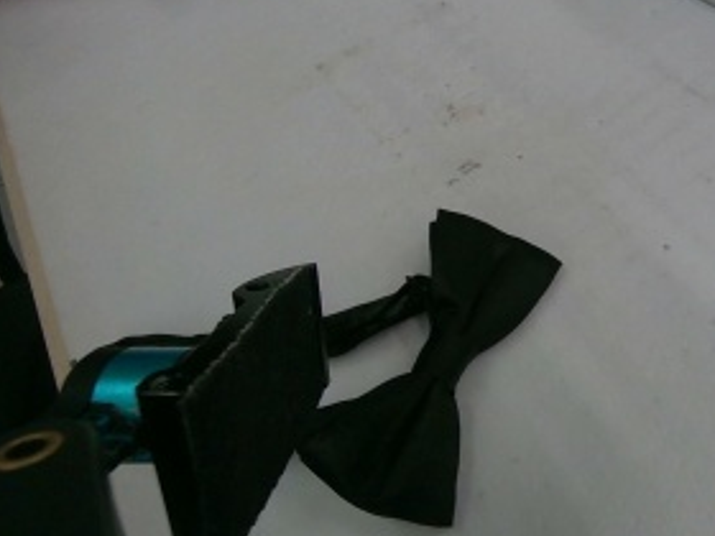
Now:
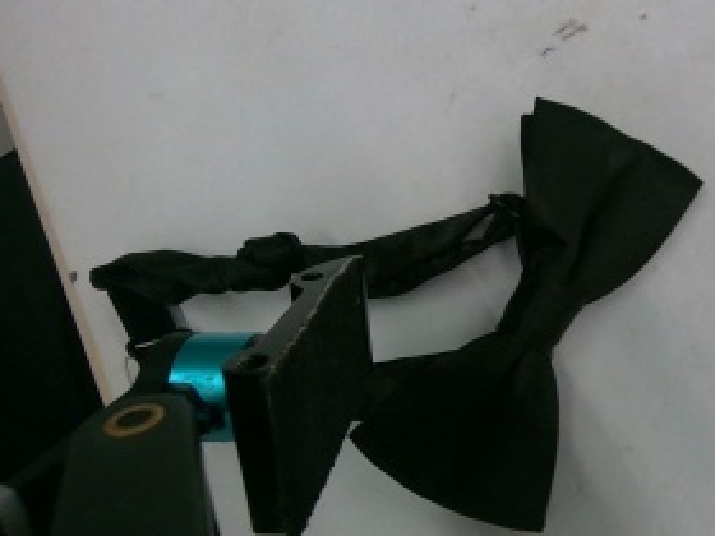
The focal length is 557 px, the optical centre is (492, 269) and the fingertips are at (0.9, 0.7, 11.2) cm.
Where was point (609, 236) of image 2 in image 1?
[494, 300]
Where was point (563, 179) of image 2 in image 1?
[459, 264]
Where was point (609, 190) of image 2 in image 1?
[494, 270]
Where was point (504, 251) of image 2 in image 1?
[419, 321]
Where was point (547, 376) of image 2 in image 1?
[451, 403]
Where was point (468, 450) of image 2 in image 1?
[389, 458]
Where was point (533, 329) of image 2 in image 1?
[438, 365]
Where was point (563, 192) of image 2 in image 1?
[458, 271]
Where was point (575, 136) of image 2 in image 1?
[468, 234]
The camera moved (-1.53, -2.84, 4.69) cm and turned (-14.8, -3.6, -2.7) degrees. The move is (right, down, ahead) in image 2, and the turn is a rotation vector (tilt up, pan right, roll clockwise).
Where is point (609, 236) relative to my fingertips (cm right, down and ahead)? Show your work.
In image 1: (494, 300)
Lens distortion: small
With the camera's turn undone = (494, 300) rotated by (14.8, 3.6, 2.7) degrees = (532, 155)
Shift in y = 155 - 236 = -81 px
Pixels from centre = 155 - 269 = -114 px
Depth = (focal length * move down - pixels from centre * move ahead) / shift = (557 * (-2.84) - (-114) * 4.69) / (-81) = (-1581.88 - (-534.66)) / (-81) = -1047.22 / (-81) = 12.9 cm
Right of the camera = (x - centre x) * depth / focal length = (609 - 492) * 12.9 / 557 = 2.7 cm
Down from the camera = (y - centre y) * depth / focal length = (236 - 269) * 12.9 / 557 = -0.8 cm
From the fingertips = (right, down, depth) - fingertips = (2.7, -0.8, 12.9) - (0.9, 0.7, 11.2) = (1.8, -1.5, 1.7) cm
Is that point where the fingertips would close? no
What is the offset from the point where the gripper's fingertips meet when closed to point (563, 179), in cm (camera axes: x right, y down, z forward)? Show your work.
In image 1: (459, 264)
Lens distortion: small
With the camera's turn undone = (459, 264) rotated by (14.8, 3.6, 2.7) degrees = (497, 116)
Shift in x = 497 - 563 = -66 px
Pixels from centre = 497 - 492 = 5 px
Depth = (focal length * move right - pixels from centre * move ahead) / shift = (557 * (-1.53) - 5 * 4.69) / (-66) = (-852.21 - 23.45) / (-66) = -875.66 / (-66) = 13.3 cm
Right of the camera = (x - centre x) * depth / focal length = (563 - 492) * 13.3 / 557 = 1.7 cm
Down from the camera = (y - centre y) * depth / focal length = (179 - 269) * 13.3 / 557 = -2.1 cm
From the fingertips = (right, down, depth) - fingertips = (1.7, -2.1, 13.3) - (0.9, 0.7, 11.2) = (0.8, -2.8, 2.1) cm
Is that point where the fingertips would close? no
